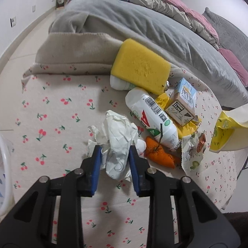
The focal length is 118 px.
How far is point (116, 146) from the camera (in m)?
0.11
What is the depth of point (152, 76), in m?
0.16
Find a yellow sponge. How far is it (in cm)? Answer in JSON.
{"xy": [140, 66], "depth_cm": 15.0}
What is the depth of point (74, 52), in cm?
15.3
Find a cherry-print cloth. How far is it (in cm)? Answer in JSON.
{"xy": [53, 107], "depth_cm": 16.4}
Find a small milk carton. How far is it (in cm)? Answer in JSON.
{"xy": [182, 103], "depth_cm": 16.7}
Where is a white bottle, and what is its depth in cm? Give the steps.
Location: (152, 118)
Edge pixels: (144, 126), (163, 110)
Size in pixels = √((163 − 144)² + (126 − 110)²) = 25 px
Real size ≈ 3.7 cm
Depth = focal length × real size ÷ size in pixels = 118 × 3.7 ÷ 25 = 17.5 cm
